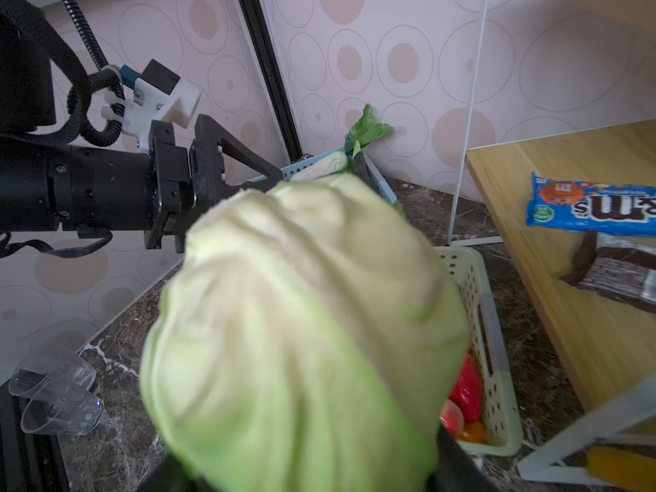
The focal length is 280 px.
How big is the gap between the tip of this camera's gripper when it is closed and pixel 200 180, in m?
0.152

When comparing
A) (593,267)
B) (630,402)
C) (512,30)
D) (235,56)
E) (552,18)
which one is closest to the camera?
(630,402)

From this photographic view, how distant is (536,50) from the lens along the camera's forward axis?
361 millimetres

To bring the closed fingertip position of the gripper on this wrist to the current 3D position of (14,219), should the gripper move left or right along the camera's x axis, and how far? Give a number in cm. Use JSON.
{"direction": "left", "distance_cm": 18.5}

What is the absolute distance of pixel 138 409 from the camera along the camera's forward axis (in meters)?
0.395

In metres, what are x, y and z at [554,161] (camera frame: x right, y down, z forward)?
(0.249, -0.087, 0.314)

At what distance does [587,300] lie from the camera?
21.6 centimetres

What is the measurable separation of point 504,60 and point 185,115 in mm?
418

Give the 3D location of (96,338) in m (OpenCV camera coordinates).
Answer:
(-0.433, 0.161, 0.495)

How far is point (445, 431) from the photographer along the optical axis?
0.242ft

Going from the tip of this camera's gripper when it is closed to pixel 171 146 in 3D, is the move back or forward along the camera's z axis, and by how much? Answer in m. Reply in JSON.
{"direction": "forward", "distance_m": 0.097}

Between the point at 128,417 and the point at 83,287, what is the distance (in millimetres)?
270

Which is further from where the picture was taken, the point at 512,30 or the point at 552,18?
the point at 512,30

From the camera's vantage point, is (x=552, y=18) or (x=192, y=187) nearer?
(x=192, y=187)

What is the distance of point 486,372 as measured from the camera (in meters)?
0.298

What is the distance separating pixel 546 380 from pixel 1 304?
79.5 centimetres

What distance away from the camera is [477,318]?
1.099 feet

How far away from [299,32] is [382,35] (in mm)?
191

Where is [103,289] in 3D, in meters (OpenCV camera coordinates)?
(-0.458, 0.082, 0.539)

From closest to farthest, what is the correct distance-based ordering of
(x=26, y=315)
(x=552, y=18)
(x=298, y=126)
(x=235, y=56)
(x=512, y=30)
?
(x=552, y=18) < (x=512, y=30) < (x=26, y=315) < (x=235, y=56) < (x=298, y=126)

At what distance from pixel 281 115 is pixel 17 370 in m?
0.675

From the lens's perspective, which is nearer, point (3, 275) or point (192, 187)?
point (192, 187)

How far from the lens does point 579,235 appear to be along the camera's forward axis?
0.823 ft

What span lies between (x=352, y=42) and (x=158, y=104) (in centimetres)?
40.5

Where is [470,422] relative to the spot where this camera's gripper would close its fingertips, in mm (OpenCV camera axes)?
(145, 113, 184)

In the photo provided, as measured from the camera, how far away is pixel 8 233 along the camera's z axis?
164 mm

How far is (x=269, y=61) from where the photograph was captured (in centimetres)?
61.9
